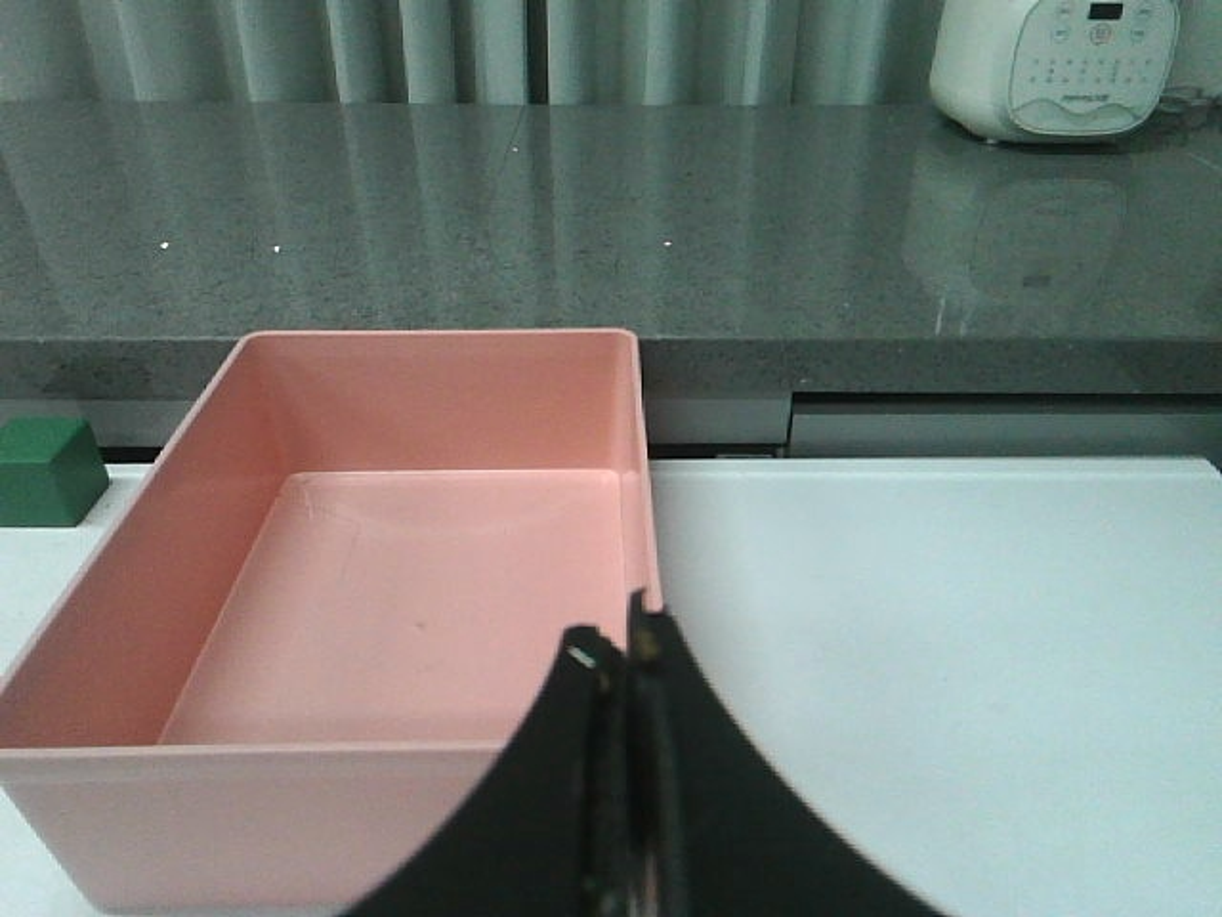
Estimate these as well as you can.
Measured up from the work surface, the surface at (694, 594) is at 0.0 inches.
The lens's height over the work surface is 14.0 inches.
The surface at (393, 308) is 3.6 inches above the work surface.
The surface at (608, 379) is 2.8 inches above the work surface.
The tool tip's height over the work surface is 10.5 inches.
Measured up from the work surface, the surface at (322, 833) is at 2.1 inches.
